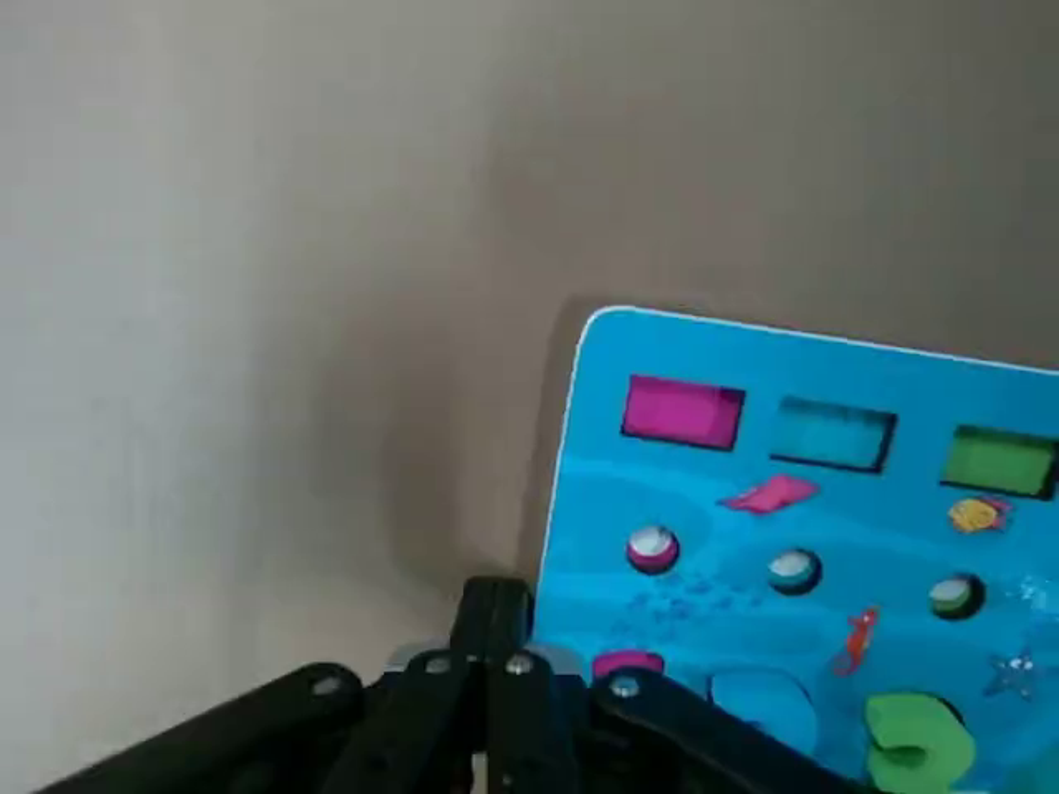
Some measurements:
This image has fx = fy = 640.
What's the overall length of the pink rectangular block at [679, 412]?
1.0 in
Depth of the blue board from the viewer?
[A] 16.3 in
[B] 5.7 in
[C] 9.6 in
[B] 5.7 in
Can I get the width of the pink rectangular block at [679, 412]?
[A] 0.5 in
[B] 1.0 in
[A] 0.5 in
